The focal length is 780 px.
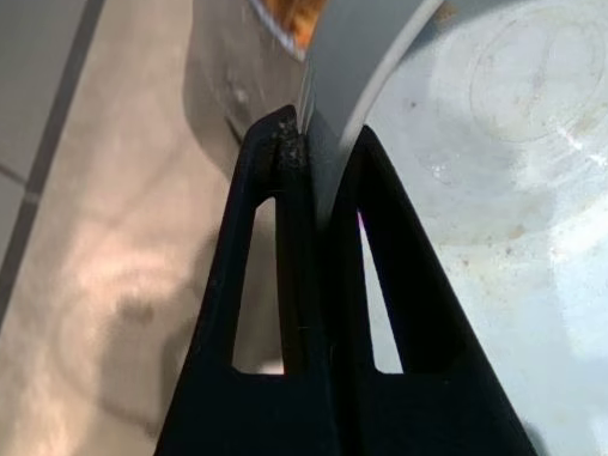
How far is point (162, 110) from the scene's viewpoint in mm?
705

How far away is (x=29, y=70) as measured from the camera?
52.8 centimetres

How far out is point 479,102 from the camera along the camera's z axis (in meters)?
0.173

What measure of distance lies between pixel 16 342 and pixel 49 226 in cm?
10.5

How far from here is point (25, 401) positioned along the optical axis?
660 mm

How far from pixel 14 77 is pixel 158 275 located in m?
0.239

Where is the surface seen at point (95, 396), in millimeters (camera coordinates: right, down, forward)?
(-180, 144, 665)

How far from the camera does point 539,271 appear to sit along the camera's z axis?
0.647 feet

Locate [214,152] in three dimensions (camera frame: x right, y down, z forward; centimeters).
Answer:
(-8.3, -6.9, 70.5)

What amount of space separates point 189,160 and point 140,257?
9.8 cm

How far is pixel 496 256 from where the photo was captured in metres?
0.197

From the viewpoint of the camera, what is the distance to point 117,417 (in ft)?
2.177

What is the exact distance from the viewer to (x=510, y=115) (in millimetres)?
178

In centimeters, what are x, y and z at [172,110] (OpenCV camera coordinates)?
(-12.2, -10.8, 70.6)

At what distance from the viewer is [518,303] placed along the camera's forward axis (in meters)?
0.196
